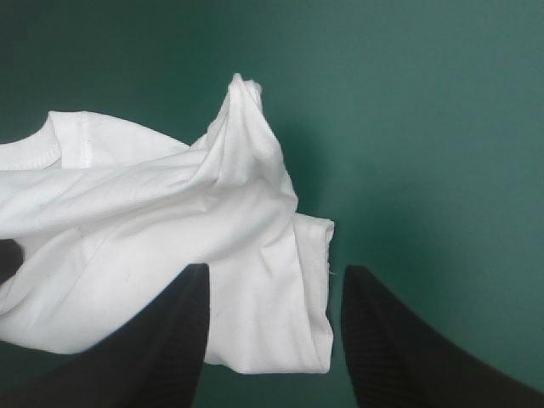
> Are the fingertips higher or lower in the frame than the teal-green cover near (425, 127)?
In the frame, the fingertips appear lower than the teal-green cover near (425, 127).
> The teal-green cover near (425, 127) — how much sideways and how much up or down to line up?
8.5 cm right and 1.9 cm up.
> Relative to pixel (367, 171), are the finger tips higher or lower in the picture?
The finger tips are lower in the picture.
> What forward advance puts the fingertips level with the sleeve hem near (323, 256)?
Around 10.8 cm to go.
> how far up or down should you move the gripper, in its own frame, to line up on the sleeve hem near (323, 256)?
Move 5.1 cm down.
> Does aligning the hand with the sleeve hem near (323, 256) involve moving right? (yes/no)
Yes.
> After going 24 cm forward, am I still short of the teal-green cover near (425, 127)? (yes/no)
No.
